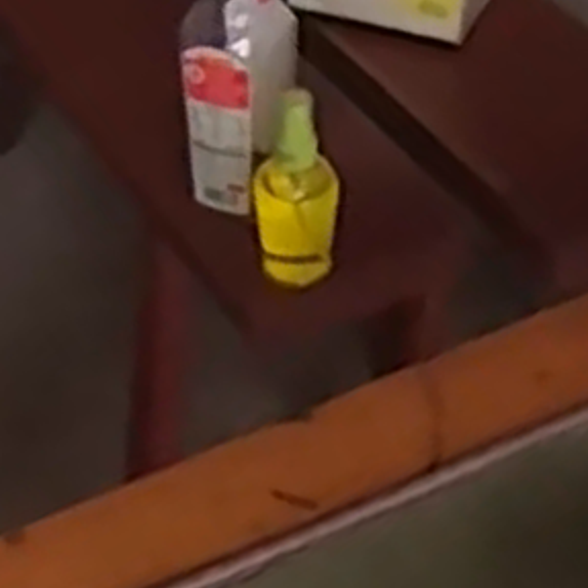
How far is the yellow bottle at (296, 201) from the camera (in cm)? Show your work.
Opposite edges: (295, 88), (295, 290)
Real size ≈ 11.6 cm
Apparent size = 290 - 88 = 202 px
Focal length ≈ 1500 px
Depth = focal length × real size / apparent size = 1500 × 11.6 / 202 = 86.1 cm
